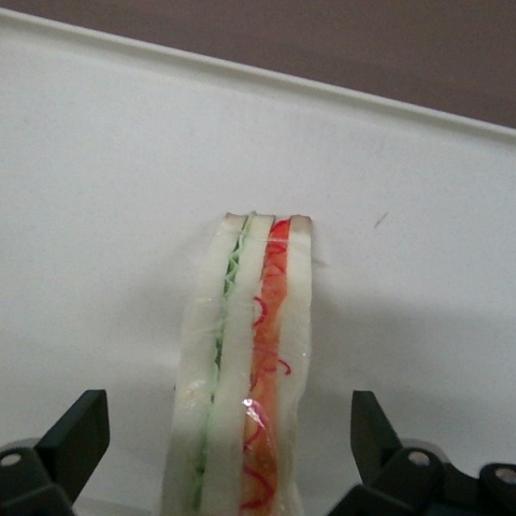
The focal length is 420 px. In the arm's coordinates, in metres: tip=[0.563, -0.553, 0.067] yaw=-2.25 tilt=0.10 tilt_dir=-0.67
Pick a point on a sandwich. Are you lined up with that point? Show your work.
Sandwich: pixel (245, 367)
Going straight down, the gripper lands at: (233, 397)
Error right in the picture ≈ 0.006 m
Error up in the picture ≈ 0.018 m
Picture right, in the arm's axes = (cos(yaw), sin(yaw)) = (cos(-2.25), sin(-2.25)) = (-0.628, -0.778)
Picture up, in the arm's axes = (-sin(yaw), cos(yaw)) = (0.778, -0.628)
Move = error right · picture right + error up · picture up = 0.006 · (-0.628, -0.778) + 0.018 · (0.778, -0.628) = (0.010, -0.016) m
New position = tip + move = (0.563, -0.553) + (0.010, -0.016) = (0.573, -0.569) m
Distance to move = √(0.010² + (-0.016)²) = 0.019 m
Lined up (within 0.02 m)? 0.019 < 0.02, so yes
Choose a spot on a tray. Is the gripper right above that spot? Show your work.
Tray: pixel (80, 215)
Going straight down, the gripper lands at: (233, 397)
Error right in the picture ≈ -0.085 m
Error up in the picture ≈ 0.074 m
Picture right, in the arm's axes = (cos(yaw), sin(yaw)) = (cos(-2.25), sin(-2.25)) = (-0.628, -0.778)
Picture up, in the arm's axes = (-sin(yaw), cos(yaw)) = (0.778, -0.628)
Move = error right · picture right + error up · picture up = -0.085 · (-0.628, -0.778) + 0.074 · (0.778, -0.628) = (0.111, 0.020) m
New position = tip + move = (0.563, -0.553) + (0.111, 0.020) = (0.674, -0.533) m
Distance to move = √(0.111² + 0.020²) = 0.113 m
Lined up (within 0.02 m)? 0.113 ≥ 0.02, so no
